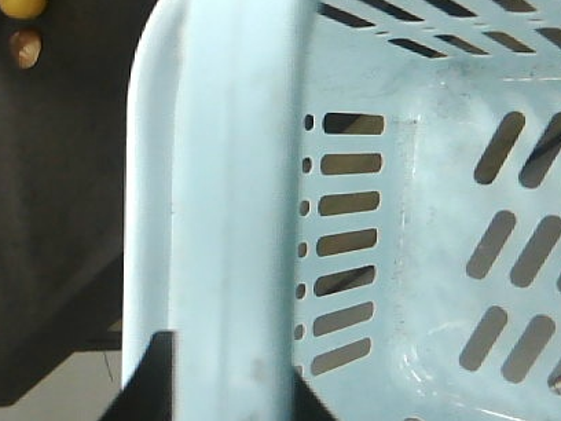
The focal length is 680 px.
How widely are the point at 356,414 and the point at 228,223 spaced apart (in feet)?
0.811

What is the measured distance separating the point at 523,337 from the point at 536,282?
0.079 feet

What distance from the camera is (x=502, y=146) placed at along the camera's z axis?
0.295 meters

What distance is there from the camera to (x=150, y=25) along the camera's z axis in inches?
7.79

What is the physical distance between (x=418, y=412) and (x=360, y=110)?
13.6 centimetres

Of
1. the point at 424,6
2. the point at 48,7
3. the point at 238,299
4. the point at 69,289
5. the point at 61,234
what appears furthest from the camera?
the point at 48,7

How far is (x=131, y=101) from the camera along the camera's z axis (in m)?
0.206

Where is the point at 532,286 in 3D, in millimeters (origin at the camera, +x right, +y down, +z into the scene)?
(103, 31, 293)

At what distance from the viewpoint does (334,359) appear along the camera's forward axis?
0.308 metres

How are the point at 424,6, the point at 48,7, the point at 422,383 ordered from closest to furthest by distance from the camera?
1. the point at 424,6
2. the point at 422,383
3. the point at 48,7

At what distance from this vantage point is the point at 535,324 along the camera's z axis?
29.4cm

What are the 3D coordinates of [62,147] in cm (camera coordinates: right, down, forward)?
(-32.4, -9.3, 98.8)

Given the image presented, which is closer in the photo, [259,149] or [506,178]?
[259,149]

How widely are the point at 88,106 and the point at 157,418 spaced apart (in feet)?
3.023

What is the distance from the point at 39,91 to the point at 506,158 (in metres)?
0.915

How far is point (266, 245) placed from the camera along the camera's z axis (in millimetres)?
78

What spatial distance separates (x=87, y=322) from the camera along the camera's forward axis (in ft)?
2.970

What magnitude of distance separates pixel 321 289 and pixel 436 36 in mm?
118

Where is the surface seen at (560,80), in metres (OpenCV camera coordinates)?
(0.108, -0.051, 0.279)

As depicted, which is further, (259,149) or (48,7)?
(48,7)

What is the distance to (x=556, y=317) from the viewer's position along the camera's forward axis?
289 millimetres

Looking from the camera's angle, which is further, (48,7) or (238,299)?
(48,7)

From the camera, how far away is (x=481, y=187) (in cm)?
30.1
